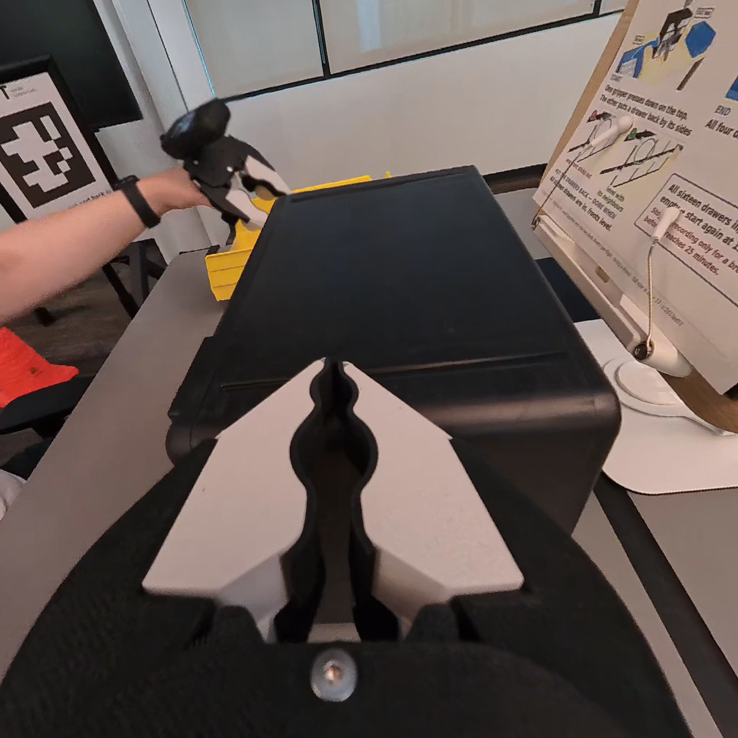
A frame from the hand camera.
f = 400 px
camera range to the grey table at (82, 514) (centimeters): 37.2
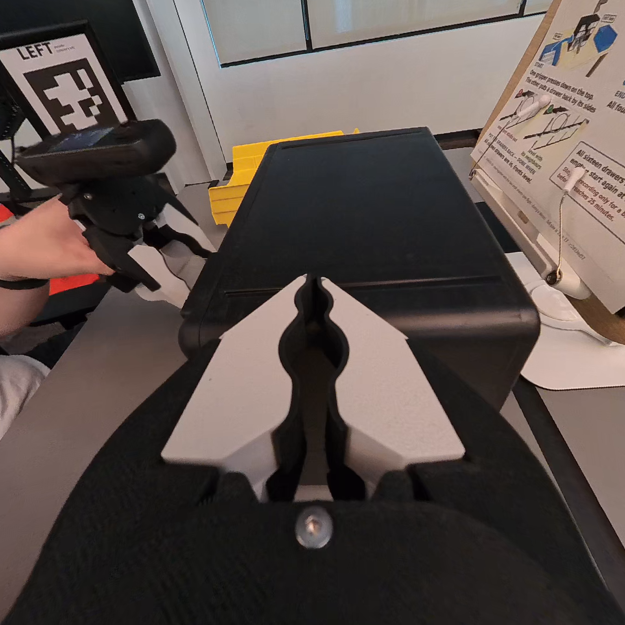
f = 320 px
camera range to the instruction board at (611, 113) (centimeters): 23.1
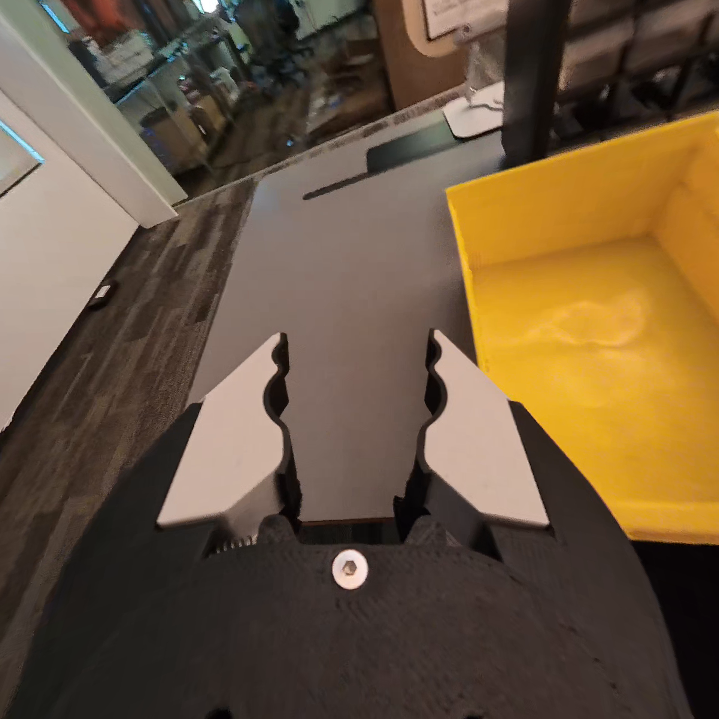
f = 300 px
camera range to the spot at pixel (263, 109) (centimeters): 393.3
